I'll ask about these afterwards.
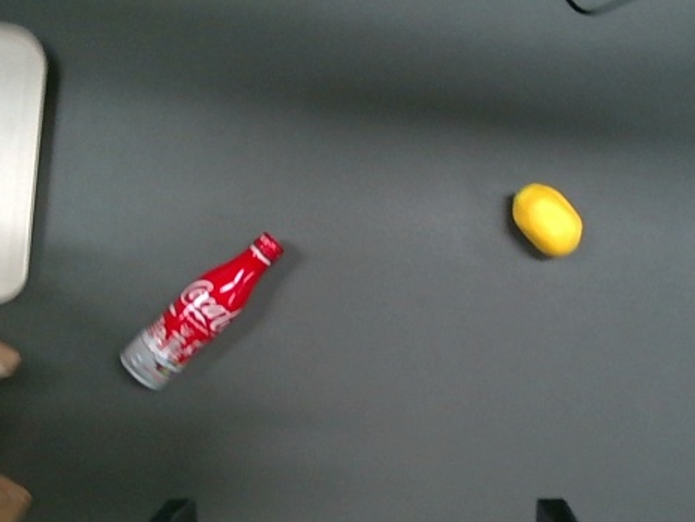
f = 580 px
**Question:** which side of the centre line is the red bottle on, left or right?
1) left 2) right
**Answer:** 1

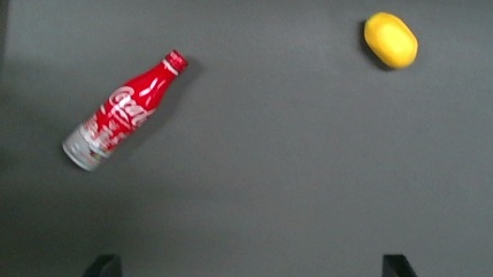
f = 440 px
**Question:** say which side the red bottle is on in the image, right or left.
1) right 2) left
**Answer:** 2

